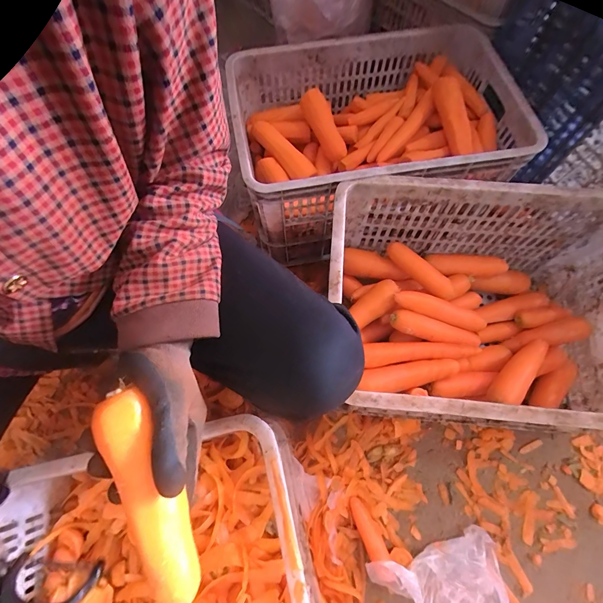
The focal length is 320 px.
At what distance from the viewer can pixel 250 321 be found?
29.7 centimetres

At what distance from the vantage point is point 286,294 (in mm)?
307

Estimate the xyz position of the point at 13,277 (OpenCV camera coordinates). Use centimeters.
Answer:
(-21.1, -1.7, 23.3)

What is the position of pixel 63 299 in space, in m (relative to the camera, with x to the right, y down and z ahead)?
(-0.231, -0.002, 0.309)

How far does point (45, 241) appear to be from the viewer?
227mm

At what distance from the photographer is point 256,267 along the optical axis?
33.5 cm

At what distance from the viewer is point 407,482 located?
0.596m

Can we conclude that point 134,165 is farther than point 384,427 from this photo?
No

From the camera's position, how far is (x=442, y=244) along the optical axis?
0.633 metres

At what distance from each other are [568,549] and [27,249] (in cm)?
87.1

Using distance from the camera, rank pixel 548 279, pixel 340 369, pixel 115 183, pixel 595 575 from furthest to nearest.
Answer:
1. pixel 548 279
2. pixel 595 575
3. pixel 340 369
4. pixel 115 183

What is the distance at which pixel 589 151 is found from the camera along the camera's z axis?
611mm

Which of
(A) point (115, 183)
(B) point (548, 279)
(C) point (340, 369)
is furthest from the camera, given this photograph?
(B) point (548, 279)

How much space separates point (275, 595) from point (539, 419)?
0.381 metres

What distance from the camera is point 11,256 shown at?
0.710 ft

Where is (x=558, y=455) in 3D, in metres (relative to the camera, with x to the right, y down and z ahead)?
(0.488, 0.292, 0.605)

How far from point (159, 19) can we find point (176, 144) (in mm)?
104

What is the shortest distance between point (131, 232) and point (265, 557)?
1.388 ft

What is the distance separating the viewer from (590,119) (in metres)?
0.555

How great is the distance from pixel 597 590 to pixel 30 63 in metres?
0.960

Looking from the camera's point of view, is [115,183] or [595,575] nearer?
[115,183]

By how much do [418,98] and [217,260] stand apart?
0.619 metres

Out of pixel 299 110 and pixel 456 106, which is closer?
pixel 456 106
